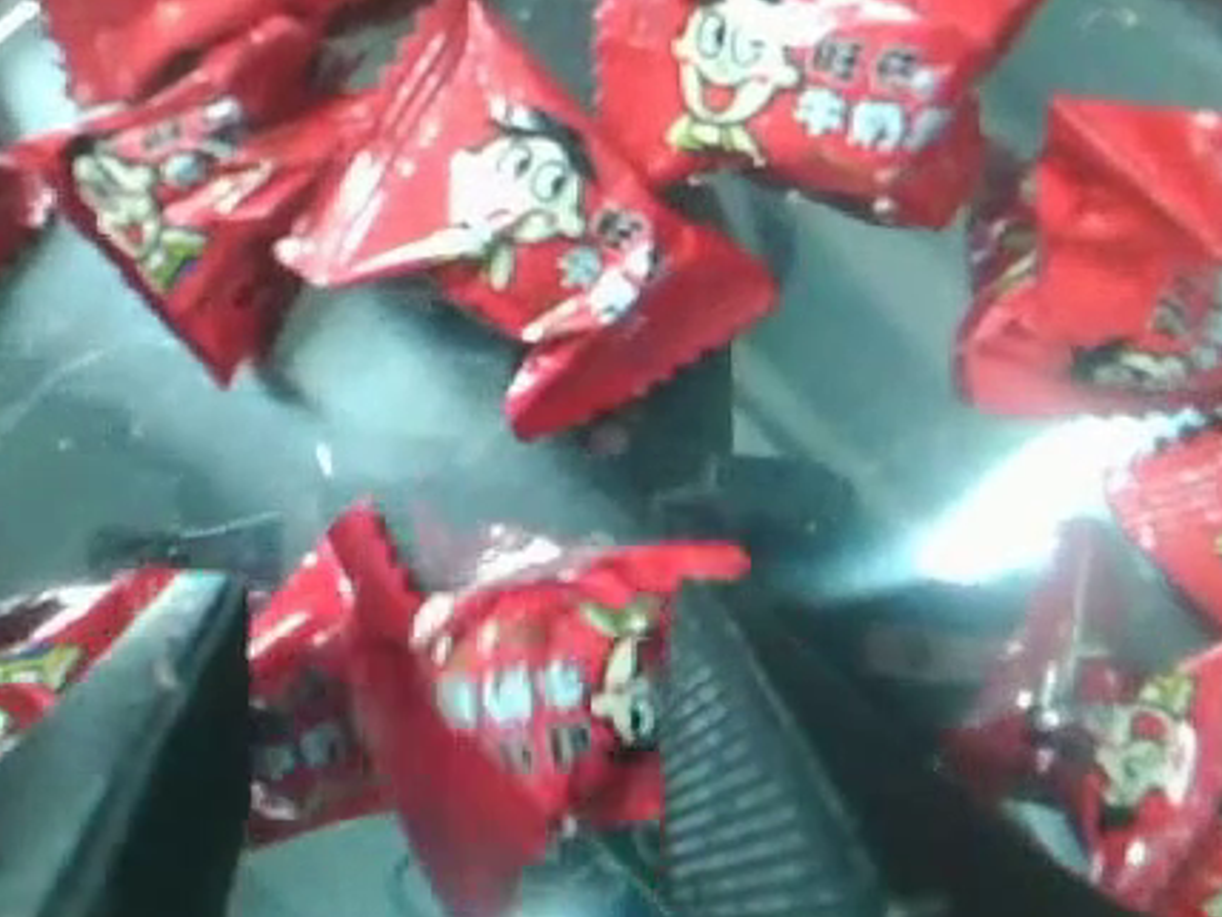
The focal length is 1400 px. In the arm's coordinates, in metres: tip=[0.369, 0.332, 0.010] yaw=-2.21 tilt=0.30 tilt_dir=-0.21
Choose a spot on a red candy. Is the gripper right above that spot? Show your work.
Red candy: pixel (778, 49)
Where the gripper would land: (470, 668)
Error right in the picture: about 0.025 m
Error up in the picture: about 0.053 m
Picture right, in the arm's axes = (cos(yaw), sin(yaw)) = (cos(-2.21), sin(-2.21)) = (-0.597, -0.803)
Picture up, in the arm's axes = (-sin(yaw), cos(yaw)) = (0.803, -0.597)
Move = error right * picture right + error up * picture up = 0.025 * (-0.597, -0.803) + 0.053 * (0.803, -0.597) = (0.028, -0.052) m
New position = tip + move = (0.369, 0.332) + (0.028, -0.052) = (0.397, 0.280) m
Length of the move = sqrt(0.028^2 + (-0.052)^2) = 0.059 m
Lined up (within 0.02 m)? 0.059 >= 0.02, so no
